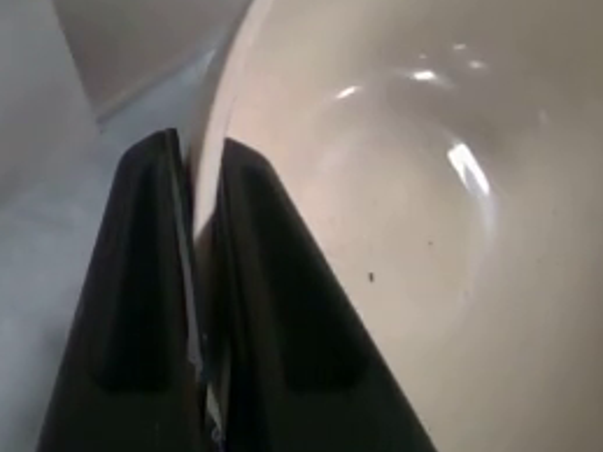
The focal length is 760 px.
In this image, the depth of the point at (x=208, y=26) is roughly 65.2 cm.
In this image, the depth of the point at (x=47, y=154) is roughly 56.7 cm.
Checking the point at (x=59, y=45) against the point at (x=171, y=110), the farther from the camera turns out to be the point at (x=171, y=110).
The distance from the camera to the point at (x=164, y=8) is 64.3 cm.
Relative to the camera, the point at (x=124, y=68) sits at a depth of 63.1 cm.
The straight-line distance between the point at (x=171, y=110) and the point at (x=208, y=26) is 10.4 cm.
